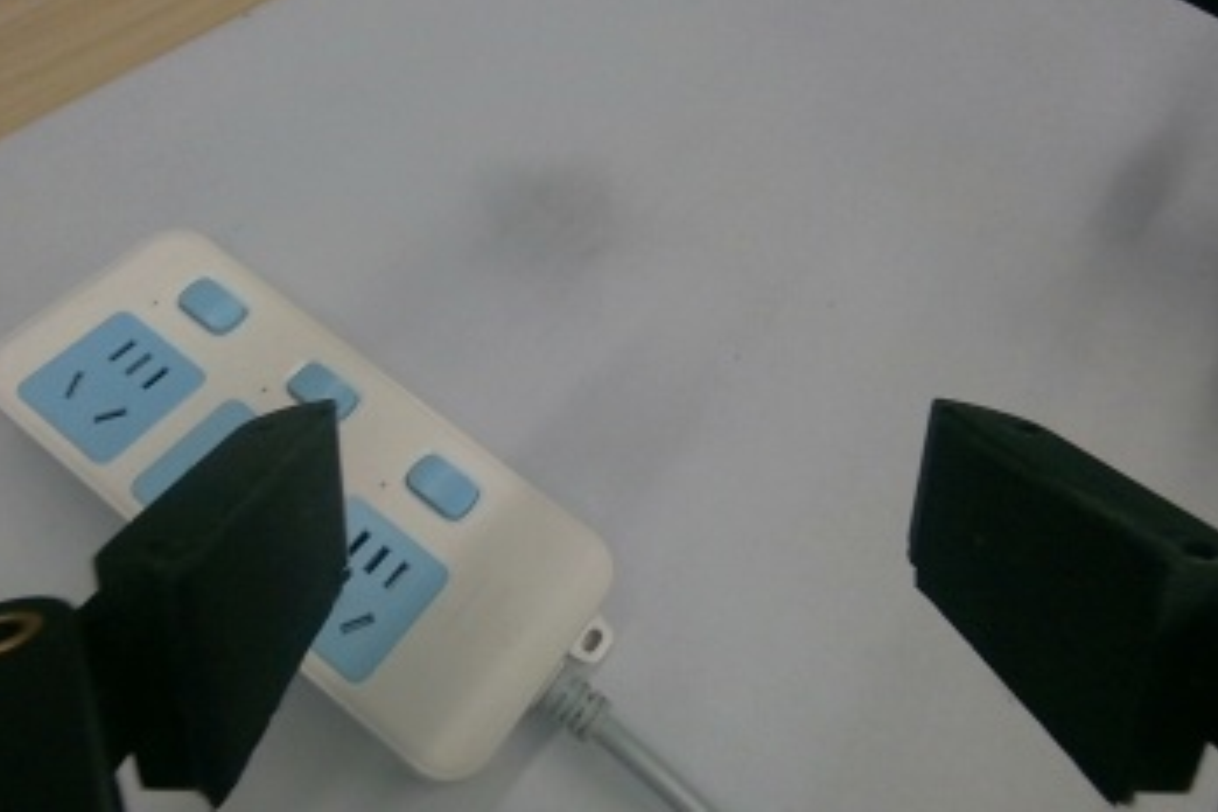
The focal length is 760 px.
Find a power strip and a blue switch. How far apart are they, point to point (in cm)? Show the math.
Power strip: pixel (169, 351), depth: about 20.4 cm
Blue switch: pixel (442, 488), depth: about 19.8 cm
Offset in the image plane: about 8.3 cm
Depth offset = 20.4 - 19.8 = 0.6 cm
Total distance = sqrt(offset in the image plane^2 + depth offset^2) = sqrt(8.3^2 + 0.6^2) = 8.3 cm
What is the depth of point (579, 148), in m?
0.305
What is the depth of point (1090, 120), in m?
0.366
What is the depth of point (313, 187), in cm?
27.6
